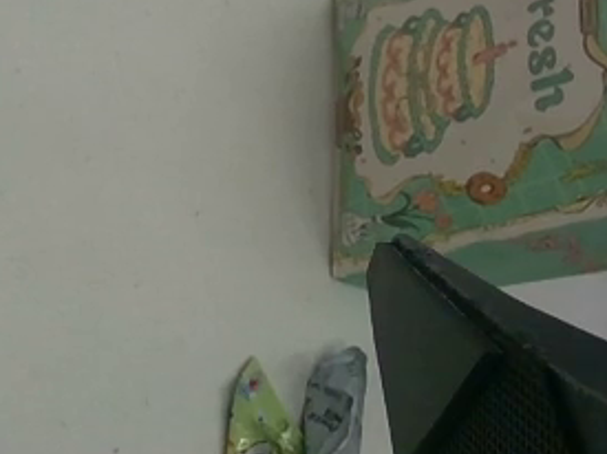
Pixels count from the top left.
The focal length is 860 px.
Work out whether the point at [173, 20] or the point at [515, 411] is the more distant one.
point at [173, 20]
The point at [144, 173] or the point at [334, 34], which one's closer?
point at [144, 173]
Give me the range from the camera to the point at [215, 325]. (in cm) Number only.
48.1
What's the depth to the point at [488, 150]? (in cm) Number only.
49.3
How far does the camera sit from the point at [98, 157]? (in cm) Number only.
43.5
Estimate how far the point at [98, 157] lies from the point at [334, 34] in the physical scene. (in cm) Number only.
23.9
